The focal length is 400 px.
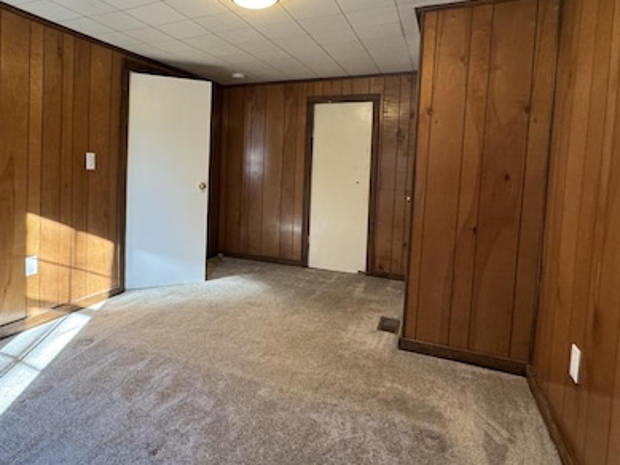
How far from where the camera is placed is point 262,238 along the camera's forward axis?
500 centimetres

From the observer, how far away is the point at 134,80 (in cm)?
328

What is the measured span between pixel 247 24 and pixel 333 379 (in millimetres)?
2345

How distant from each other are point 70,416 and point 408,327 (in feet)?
6.66

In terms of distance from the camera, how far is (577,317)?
189 centimetres

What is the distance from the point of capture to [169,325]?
2.89 metres

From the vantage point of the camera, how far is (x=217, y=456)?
1670 mm

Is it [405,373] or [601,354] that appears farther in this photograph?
[405,373]

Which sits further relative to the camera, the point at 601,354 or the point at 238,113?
the point at 238,113

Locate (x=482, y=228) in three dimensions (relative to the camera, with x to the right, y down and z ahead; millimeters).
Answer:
(984, -49, 2680)

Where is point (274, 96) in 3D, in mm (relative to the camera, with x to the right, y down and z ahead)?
(-443, -1646, 4691)

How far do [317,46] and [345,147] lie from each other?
145 centimetres

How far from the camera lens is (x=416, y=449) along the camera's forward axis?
1.90 meters

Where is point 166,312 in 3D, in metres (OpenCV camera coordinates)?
(-1.16, 0.63, 3.14)

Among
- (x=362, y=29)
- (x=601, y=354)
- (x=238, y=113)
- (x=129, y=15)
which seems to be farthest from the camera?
(x=238, y=113)

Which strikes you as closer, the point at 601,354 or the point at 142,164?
the point at 601,354

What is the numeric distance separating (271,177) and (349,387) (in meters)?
3.00

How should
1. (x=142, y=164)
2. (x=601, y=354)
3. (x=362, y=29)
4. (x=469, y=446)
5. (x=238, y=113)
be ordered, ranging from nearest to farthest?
(x=601, y=354) < (x=469, y=446) < (x=362, y=29) < (x=142, y=164) < (x=238, y=113)

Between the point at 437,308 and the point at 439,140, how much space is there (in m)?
1.05

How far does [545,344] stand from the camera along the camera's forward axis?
2.38m

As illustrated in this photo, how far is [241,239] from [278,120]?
1557 mm

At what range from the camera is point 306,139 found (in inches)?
183

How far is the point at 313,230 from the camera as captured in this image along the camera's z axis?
4804 millimetres
